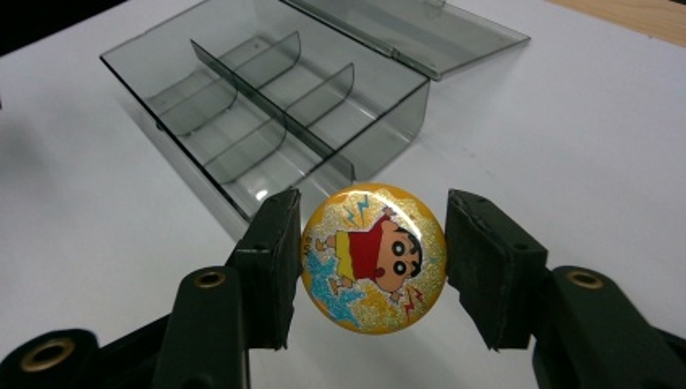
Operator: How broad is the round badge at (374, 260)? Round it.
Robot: 4 centimeters
